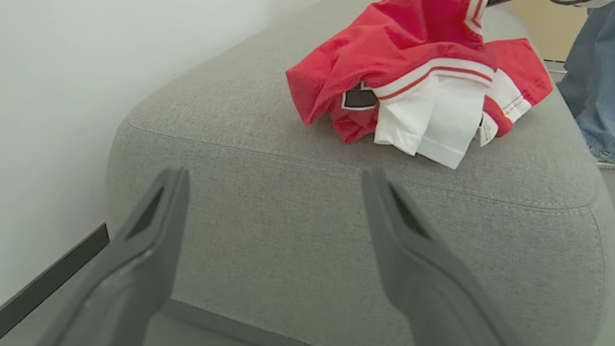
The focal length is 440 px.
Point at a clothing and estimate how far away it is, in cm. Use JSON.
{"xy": [405, 77], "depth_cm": 39.1}
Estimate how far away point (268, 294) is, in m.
0.501
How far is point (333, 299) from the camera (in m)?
0.468
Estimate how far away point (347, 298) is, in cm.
46.0
